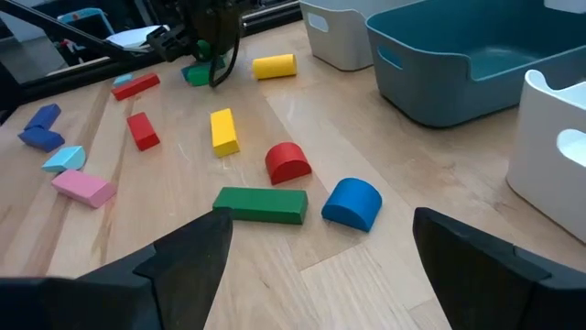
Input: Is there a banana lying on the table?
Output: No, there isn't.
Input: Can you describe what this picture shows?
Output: Colourful toy blocks are scattered on a wooden table with plastic bins nearby, seen from between two dark gripper fingers.
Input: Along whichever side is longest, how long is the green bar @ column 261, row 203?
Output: Approx. 7.6 centimetres.
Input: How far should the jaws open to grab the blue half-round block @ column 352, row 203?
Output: Approx. 3.6 centimetres.
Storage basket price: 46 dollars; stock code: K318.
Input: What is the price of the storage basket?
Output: 46 dollars
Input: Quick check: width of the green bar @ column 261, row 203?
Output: Approx. 2.6 centimetres.
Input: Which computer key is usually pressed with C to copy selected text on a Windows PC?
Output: The Ctrl key
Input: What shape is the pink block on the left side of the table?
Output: The pink block is rectangular.
